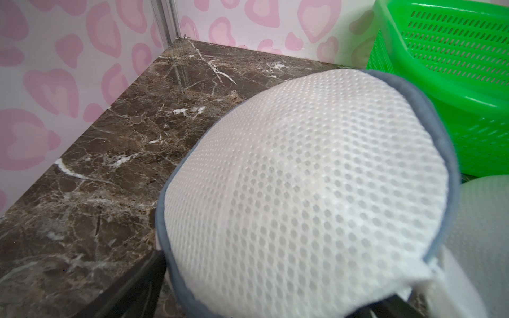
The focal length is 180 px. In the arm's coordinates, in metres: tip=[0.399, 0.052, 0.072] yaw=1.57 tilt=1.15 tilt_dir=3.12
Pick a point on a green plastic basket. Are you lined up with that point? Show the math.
Green plastic basket: pixel (442, 41)
Where the gripper would land, going straight down: (245, 276)
Error right in the image ≈ 0.292 m
Error up in the image ≈ 0.274 m
Image right, in the arm's axes = (cos(yaw), sin(yaw)) = (cos(1.57), sin(1.57)) = (0.001, 1.000)
Image up, in the arm's axes = (-sin(yaw), cos(yaw)) = (-1.000, 0.001)
Move = error right * image right + error up * image up = 0.292 * (0.001, 1.000) + 0.274 * (-1.000, 0.001) = (-0.274, 0.292) m
New position = tip + move = (0.399, 0.052) + (-0.274, 0.292) = (0.125, 0.344) m
Length of the move = sqrt((-0.274)^2 + 0.292^2) = 0.400 m
Lined up (within 0.02 m)? 0.400 >= 0.02, so no
